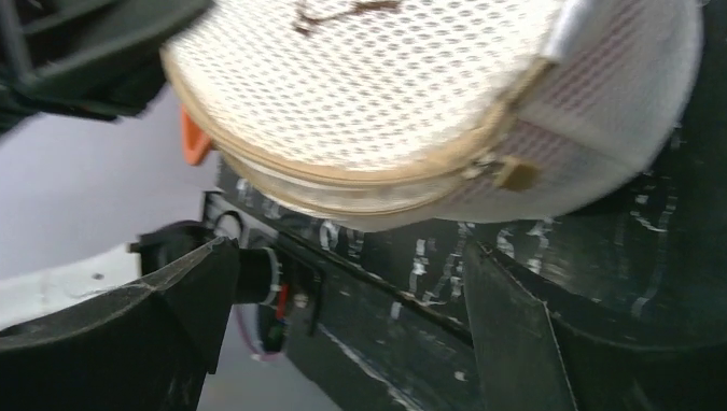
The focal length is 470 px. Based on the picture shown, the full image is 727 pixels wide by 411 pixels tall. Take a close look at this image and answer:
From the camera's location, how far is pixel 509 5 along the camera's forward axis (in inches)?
4.86

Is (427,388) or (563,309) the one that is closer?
(563,309)

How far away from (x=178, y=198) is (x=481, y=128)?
71.8cm

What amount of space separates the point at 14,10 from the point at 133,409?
7.21 inches

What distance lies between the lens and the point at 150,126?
28.16 inches

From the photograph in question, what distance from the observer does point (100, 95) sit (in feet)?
0.670

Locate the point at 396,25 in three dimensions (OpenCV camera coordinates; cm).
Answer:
(1.0, -5.4, 13.9)

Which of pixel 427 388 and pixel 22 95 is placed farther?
pixel 427 388

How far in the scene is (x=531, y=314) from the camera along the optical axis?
87 millimetres

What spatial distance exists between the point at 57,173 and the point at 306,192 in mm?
657

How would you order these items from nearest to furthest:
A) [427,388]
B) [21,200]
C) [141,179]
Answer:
[427,388] → [21,200] → [141,179]

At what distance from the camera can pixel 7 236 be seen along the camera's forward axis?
2.114ft

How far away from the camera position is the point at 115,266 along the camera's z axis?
0.451 m

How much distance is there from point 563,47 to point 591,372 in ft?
0.281

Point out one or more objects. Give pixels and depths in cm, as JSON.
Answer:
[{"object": "bag", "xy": [400, 38], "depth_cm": 13.8}]

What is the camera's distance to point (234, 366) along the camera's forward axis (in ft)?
2.131

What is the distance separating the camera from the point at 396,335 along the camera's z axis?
1.211 feet

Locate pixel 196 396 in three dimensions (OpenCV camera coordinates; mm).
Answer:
(-41, 46, 115)
